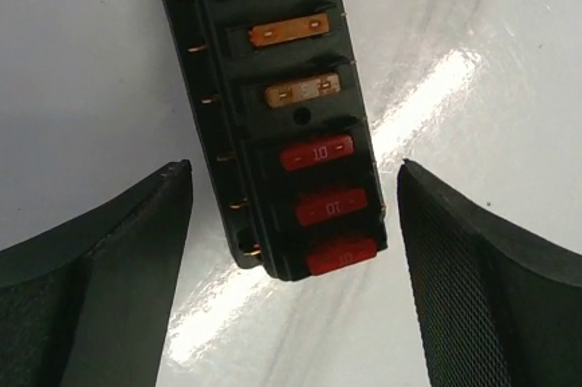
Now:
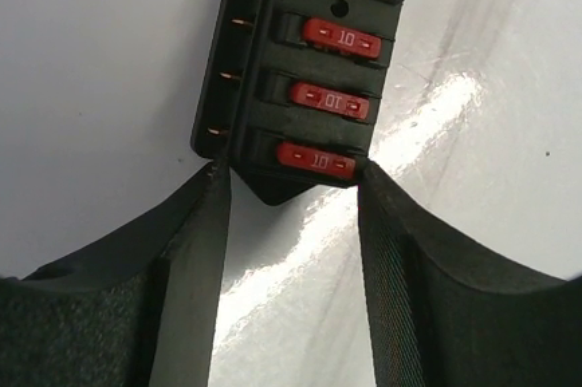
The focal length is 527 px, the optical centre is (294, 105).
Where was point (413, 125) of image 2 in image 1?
hidden
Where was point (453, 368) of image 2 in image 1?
on the gripper
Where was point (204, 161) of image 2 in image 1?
hidden
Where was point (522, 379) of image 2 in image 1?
on the gripper
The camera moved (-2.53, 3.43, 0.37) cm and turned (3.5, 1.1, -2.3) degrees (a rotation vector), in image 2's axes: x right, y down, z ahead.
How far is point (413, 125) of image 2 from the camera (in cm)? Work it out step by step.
In image 1: hidden, so can't triangulate
Estimated depth ≈ 17.7 cm
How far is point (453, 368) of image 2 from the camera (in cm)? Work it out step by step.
In image 1: it moves with the camera, so can't triangulate
Estimated depth ≈ 6.0 cm
